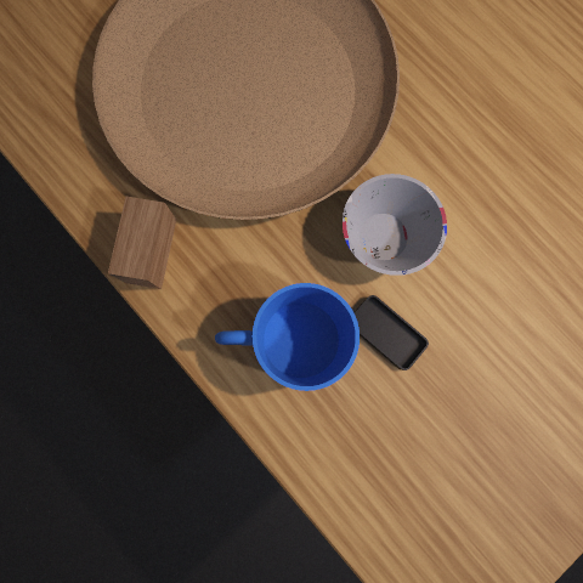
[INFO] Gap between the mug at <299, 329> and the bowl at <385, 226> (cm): 4
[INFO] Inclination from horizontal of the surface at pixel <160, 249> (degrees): 89
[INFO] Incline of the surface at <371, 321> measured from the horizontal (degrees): 0
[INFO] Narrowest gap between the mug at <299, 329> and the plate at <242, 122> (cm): 7
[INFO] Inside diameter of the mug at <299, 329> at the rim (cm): 7
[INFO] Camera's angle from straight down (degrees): 9
